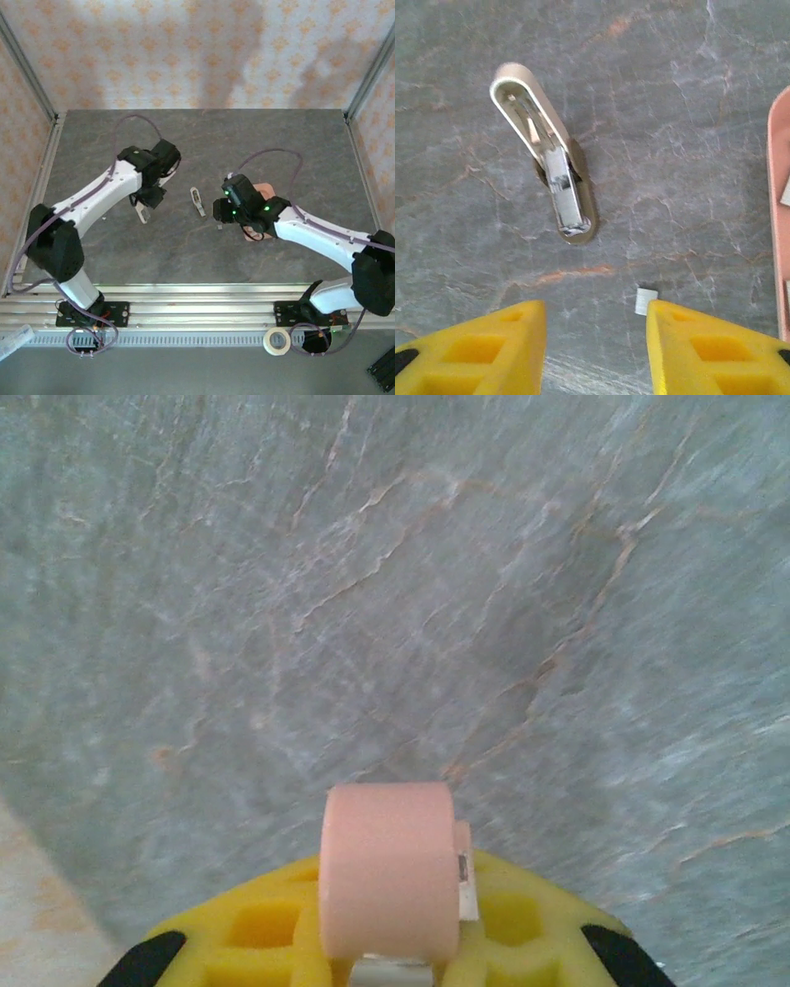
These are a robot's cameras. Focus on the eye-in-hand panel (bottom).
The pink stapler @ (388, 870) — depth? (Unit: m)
0.059
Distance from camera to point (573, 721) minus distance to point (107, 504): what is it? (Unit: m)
-0.043
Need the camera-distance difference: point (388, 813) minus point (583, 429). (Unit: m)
-0.108
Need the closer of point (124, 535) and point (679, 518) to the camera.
point (679, 518)
